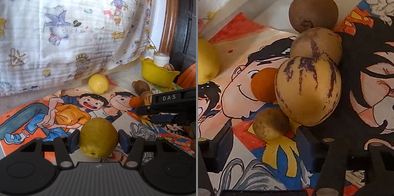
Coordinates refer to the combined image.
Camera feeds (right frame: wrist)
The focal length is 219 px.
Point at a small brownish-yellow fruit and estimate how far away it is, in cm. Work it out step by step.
Pixel: (271, 124)
Endpoints: (258, 112), (280, 136)
Span in pixels = √((280 − 258)² + (136 − 112)²) = 33 px
True span ≈ 2.6 cm
Distance from the camera = focal length × true span ÷ span in pixels = 219 × 2.6 ÷ 33 = 17.3 cm
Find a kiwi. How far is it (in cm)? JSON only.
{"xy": [312, 11], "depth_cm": 21.8}
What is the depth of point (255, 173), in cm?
16.2
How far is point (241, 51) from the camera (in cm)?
29.9
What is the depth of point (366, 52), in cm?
19.9
